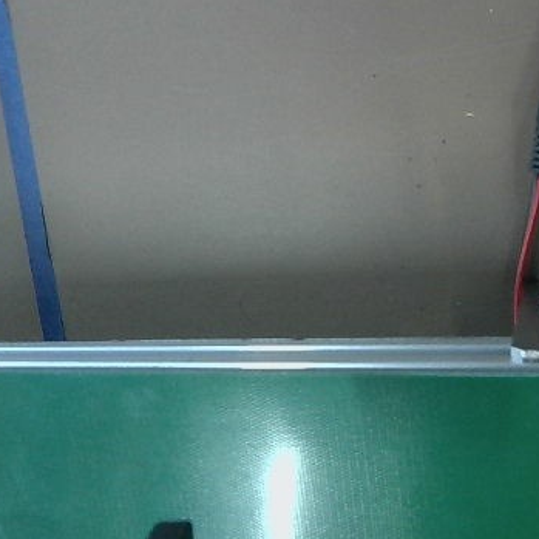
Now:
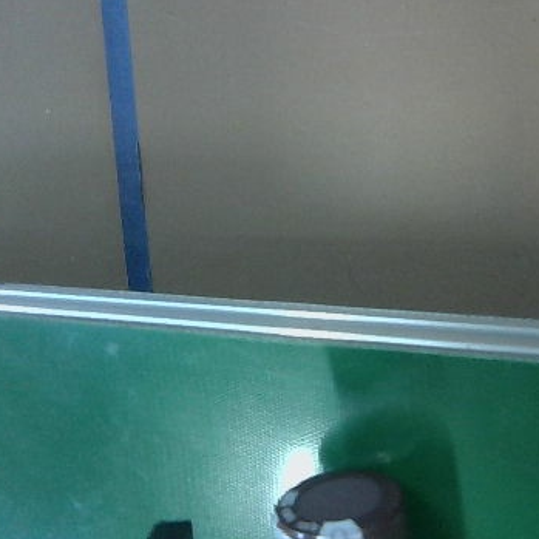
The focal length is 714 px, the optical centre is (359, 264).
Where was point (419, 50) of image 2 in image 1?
[280, 106]
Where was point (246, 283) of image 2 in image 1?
[149, 323]
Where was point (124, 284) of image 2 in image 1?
[39, 332]
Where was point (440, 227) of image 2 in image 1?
[314, 260]
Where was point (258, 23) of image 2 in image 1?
[139, 90]
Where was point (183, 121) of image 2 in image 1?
[79, 180]
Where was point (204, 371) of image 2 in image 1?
[95, 406]
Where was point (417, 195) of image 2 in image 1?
[291, 233]
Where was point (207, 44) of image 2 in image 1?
[95, 110]
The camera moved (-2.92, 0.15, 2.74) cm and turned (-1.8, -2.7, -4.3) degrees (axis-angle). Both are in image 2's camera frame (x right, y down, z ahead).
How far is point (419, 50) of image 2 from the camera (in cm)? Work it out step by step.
Same point in image 1: (280, 106)
Lens distortion: small
Without the rotation = (280, 106) rotated by (1.8, 2.7, 4.3) degrees = (326, 79)
Disparity in x = 326 - 419 = -93 px
Pixels from centre = 326 - 359 = -33 px
Depth = (focal length × move right - pixels from centre × move ahead) / disparity = (714 × (-2.92) - (-33) × 2.74) / (-93) = (-2084.88 - (-90.42)) / (-93) = -1994.46 / (-93) = 21.4 cm
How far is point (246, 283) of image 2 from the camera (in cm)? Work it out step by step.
Same point in image 1: (149, 323)
Lens distortion: small
Without the rotation = (149, 323) rotated by (1.8, 2.7, 4.3) degrees = (182, 285)
Disparity in x = 182 - 246 = -64 px
Pixels from centre = 182 - 359 = -177 px
Depth = (focal length × move right - pixels from centre × move ahead) / disparity = (714 × (-2.92) - (-177) × 2.74) / (-64) = (-2084.88 - (-484.98)) / (-64) = -1599.9 / (-64) = 25.0 cm
